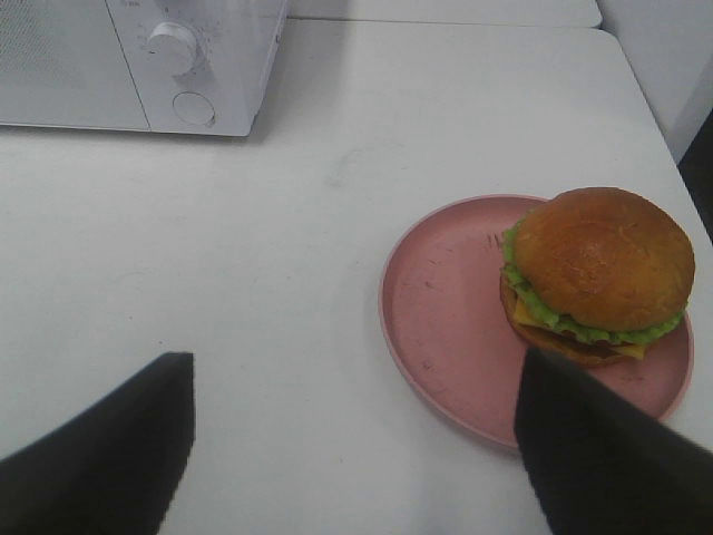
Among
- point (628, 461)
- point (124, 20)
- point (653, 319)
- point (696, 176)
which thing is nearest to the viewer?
point (628, 461)

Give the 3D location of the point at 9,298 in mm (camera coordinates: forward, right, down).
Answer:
(423, -261, 40)

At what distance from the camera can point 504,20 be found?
0.687m

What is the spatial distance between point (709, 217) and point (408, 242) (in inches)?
12.16

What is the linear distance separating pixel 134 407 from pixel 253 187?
421mm

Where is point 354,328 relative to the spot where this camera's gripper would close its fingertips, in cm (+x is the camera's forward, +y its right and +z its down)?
(28.6, -0.1, 2.9)

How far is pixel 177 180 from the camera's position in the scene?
50.7cm

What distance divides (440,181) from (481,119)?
10.3 cm

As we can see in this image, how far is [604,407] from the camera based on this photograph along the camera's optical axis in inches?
3.60

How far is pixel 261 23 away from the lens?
0.536 meters

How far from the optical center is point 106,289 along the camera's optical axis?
0.429m

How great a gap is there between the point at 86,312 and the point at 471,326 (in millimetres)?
283

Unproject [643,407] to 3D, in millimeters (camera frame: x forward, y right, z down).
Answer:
(357, 182, 103)

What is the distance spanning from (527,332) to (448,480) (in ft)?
0.360

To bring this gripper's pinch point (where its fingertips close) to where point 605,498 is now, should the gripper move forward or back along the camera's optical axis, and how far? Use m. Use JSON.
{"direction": "back", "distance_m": 0.035}

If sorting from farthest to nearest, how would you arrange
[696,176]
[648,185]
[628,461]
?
[696,176] → [648,185] → [628,461]

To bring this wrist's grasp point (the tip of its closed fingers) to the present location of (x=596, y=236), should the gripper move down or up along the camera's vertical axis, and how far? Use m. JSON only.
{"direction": "up", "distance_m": 0.036}

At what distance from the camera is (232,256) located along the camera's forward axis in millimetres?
450

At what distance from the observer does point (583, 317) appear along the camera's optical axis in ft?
1.098

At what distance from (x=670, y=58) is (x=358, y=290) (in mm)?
400

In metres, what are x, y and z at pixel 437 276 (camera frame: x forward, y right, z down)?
(0.427, 0.062, 0.024)

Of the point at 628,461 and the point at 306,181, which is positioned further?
the point at 306,181

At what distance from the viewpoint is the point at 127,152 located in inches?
20.93

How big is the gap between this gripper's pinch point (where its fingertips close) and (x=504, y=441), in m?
0.247

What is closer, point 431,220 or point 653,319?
point 653,319

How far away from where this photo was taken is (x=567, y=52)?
64.4 cm

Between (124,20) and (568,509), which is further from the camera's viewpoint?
(124,20)
